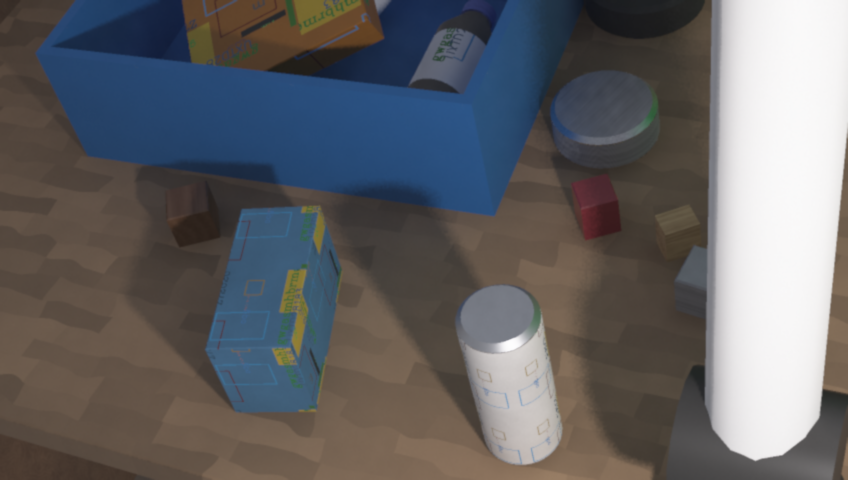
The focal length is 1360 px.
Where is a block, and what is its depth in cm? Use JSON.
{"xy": [677, 232], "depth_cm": 98.3}
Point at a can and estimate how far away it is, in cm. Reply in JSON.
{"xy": [605, 119], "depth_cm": 106.4}
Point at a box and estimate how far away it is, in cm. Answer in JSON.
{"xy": [276, 310], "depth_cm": 93.7}
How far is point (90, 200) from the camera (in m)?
1.160
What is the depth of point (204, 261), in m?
1.089
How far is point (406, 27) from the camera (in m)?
1.234
